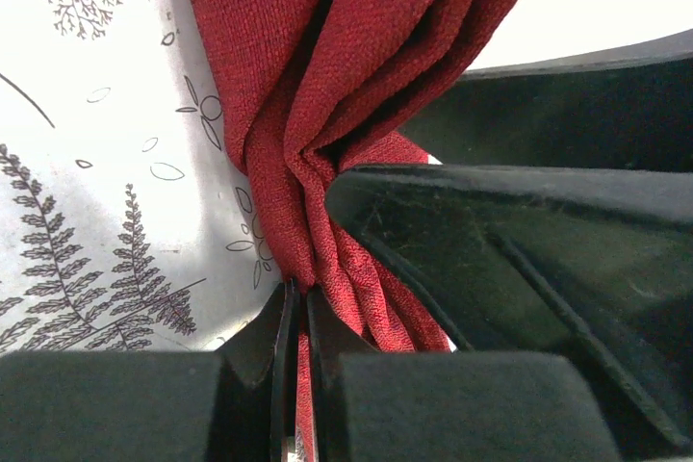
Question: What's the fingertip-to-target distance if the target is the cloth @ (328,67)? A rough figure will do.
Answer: 8 centimeters

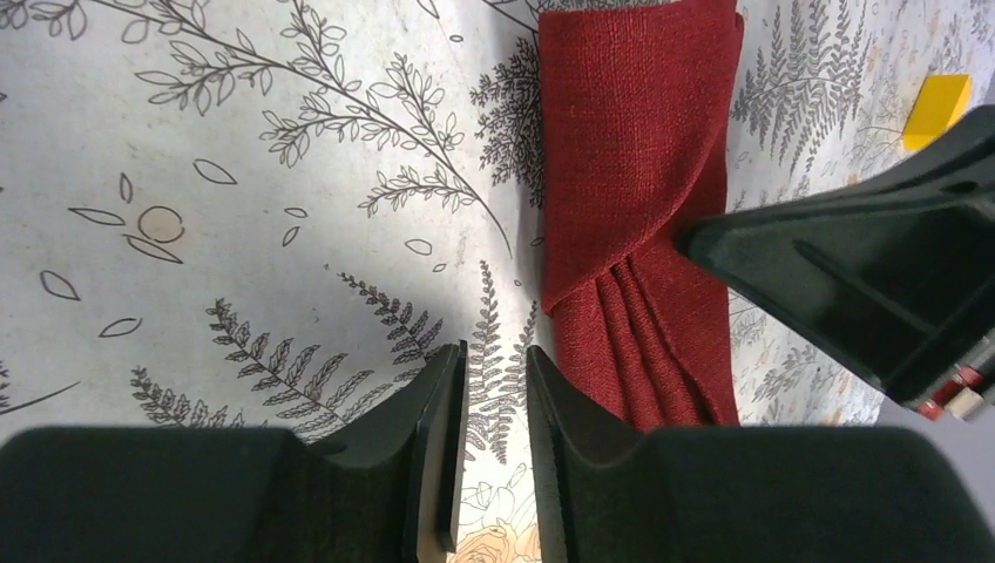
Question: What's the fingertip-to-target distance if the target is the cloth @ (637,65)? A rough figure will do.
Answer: 9 centimeters

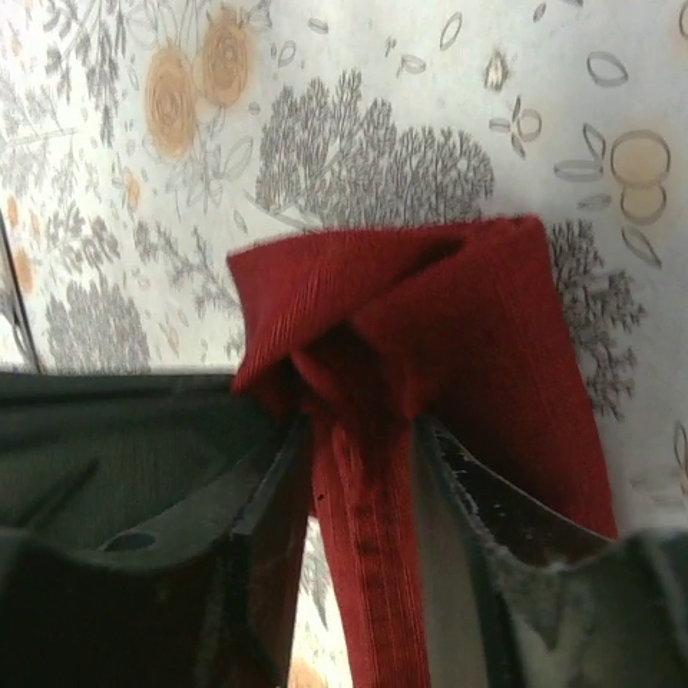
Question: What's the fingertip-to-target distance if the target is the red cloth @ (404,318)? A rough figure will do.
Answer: 4 centimeters

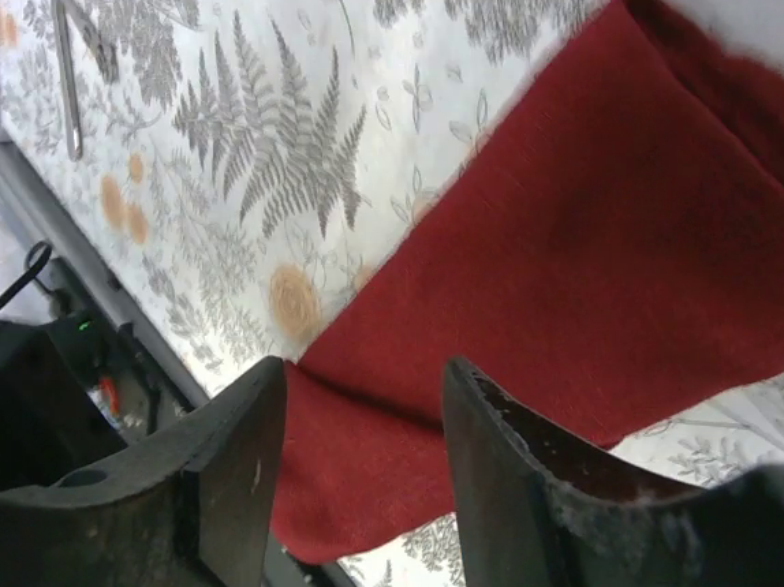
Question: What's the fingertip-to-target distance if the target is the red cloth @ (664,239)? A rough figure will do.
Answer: 9 centimeters

